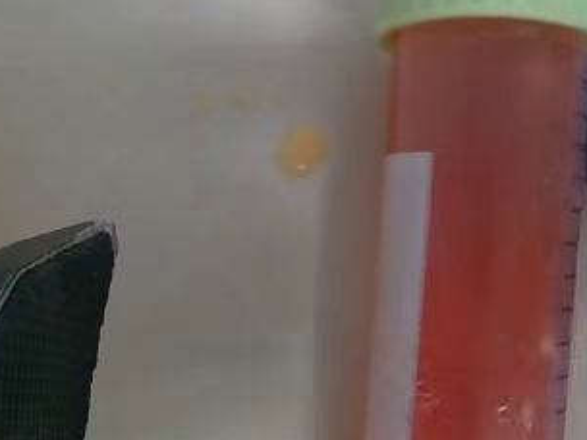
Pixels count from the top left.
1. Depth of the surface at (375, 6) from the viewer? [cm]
~13 centimetres
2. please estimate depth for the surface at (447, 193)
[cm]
~11 centimetres
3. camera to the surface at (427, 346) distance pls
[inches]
~4 inches
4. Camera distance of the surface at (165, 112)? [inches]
~5 inches
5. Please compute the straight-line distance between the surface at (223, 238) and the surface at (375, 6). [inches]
~2 inches
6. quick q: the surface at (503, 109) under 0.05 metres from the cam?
no
